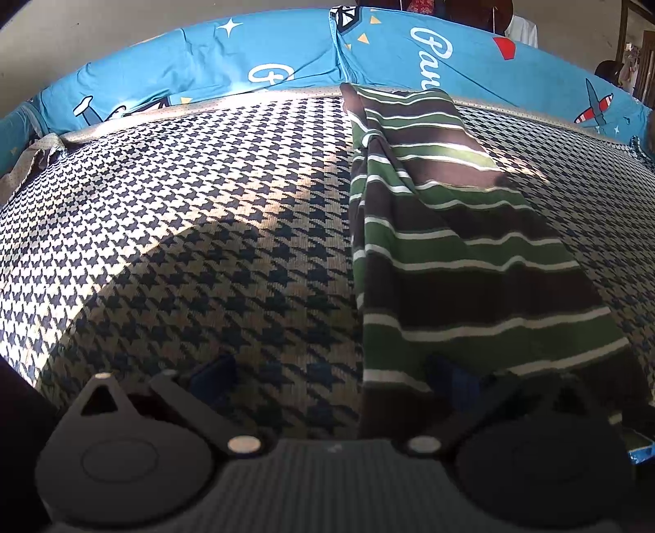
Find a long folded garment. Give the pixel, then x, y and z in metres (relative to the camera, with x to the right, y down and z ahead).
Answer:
[458,254], at (0.080, -0.018, 0.185)

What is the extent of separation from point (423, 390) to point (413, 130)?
29.3 cm

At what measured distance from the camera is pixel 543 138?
1.241ft

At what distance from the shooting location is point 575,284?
0.562ft

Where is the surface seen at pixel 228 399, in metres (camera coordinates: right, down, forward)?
(-0.053, 0.059, 0.138)

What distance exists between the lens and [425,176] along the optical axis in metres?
0.26

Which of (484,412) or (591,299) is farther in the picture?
(591,299)

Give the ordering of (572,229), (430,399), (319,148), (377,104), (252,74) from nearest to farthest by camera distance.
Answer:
(430,399), (572,229), (319,148), (377,104), (252,74)

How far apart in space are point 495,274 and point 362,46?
0.46m

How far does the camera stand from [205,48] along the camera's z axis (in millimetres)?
378

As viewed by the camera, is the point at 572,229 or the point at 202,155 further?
the point at 202,155

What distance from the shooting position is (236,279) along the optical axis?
0.19m

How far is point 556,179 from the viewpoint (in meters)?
0.30

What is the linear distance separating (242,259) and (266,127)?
23.7 cm

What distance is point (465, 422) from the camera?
0.07 meters

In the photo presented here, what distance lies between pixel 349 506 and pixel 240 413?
0.10 metres

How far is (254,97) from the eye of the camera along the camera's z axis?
42.2 centimetres

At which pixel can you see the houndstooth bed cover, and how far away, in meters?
[184,226], 0.226 meters

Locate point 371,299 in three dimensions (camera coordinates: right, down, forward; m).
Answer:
(0.019, 0.009, 0.153)
